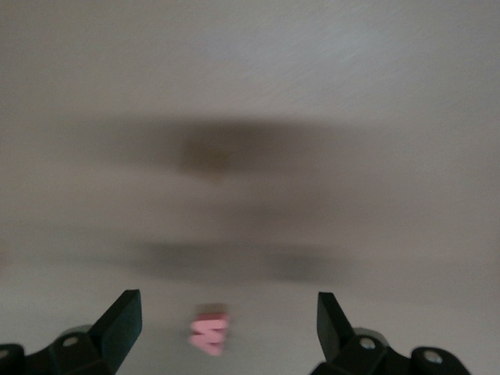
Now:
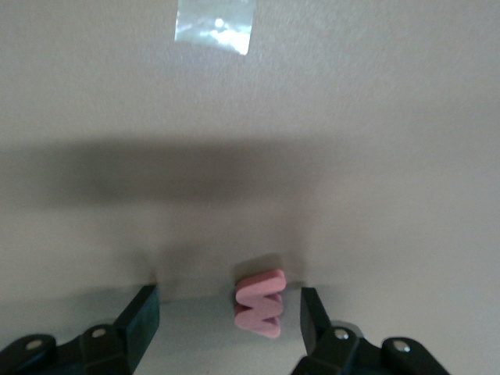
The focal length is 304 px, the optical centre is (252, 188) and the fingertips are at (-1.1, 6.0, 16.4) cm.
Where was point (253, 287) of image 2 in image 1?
[204, 322]
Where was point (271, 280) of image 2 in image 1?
[218, 320]
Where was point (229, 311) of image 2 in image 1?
[187, 332]
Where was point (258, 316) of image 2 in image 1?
[205, 340]
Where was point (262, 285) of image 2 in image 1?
[211, 322]
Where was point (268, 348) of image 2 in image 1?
[209, 360]
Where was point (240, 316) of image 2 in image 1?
[192, 338]
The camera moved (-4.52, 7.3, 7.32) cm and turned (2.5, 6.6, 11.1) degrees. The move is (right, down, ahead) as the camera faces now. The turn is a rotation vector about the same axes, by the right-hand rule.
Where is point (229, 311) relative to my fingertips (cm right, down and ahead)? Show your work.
Same point in image 1: (187, 332)
Lens distortion: small
Without the rotation = (187, 332) rotated by (-2.5, -6.6, -11.1) degrees = (180, 367)
Disparity in y = 367 - 311 = 56 px
Pixels from centre = 367 - 188 = 179 px
Depth = (focal length * move down - pixels from centre * move ahead) / disparity = (304 * 7.3 - 179 * 7.32) / 56 = (2219.2 - 1310.28) / 56 = 908.92 / 56 = 16.2 cm
Right of the camera = (x - centre x) * depth / focal length = (229 - 252) * 16.2 / 304 = -1.2 cm
Down from the camera = (y - centre y) * depth / focal length = (311 - 188) * 16.2 / 304 = 6.6 cm
Offset = (right, down, depth) - fingertips = (-1.2, 6.6, 16.2) - (-1.1, 6.0, 16.4) = (-0.1, 0.6, -0.2) cm
Between the fingers? yes
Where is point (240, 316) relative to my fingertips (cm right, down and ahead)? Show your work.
Same point in image 1: (192, 338)
Lens distortion: small
Without the rotation = (192, 338) rotated by (-2.5, -6.6, -11.1) degrees = (186, 372)
Disparity in y = 372 - 316 = 56 px
Pixels from centre = 372 - 188 = 184 px
Depth = (focal length * move down - pixels from centre * move ahead) / disparity = (304 * 7.3 - 184 * 7.32) / 56 = (2219.2 - 1346.88) / 56 = 872.32 / 56 = 15.6 cm
Right of the camera = (x - centre x) * depth / focal length = (240 - 252) * 15.6 / 304 = -0.6 cm
Down from the camera = (y - centre y) * depth / focal length = (316 - 188) * 15.6 / 304 = 6.6 cm
Offset = (right, down, depth) - fingertips = (-0.6, 6.6, 15.6) - (-1.1, 6.0, 16.4) = (0.5, 0.6, -0.8) cm
Between the fingers? yes
